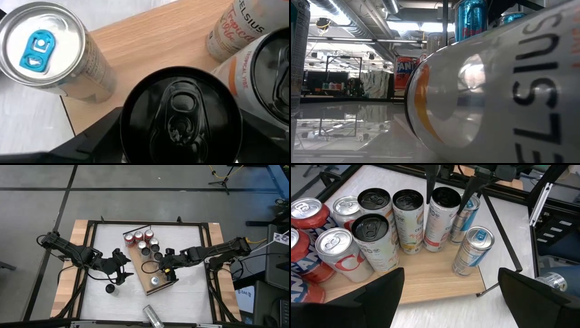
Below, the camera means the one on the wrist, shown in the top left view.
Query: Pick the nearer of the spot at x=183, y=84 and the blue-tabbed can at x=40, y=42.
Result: The spot at x=183, y=84
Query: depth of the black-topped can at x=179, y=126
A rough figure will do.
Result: 0.09 metres
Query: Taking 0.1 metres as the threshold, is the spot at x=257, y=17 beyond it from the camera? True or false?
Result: True
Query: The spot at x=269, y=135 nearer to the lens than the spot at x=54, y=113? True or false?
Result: True
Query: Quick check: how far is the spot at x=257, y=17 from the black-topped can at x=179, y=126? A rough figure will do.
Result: 0.12 metres
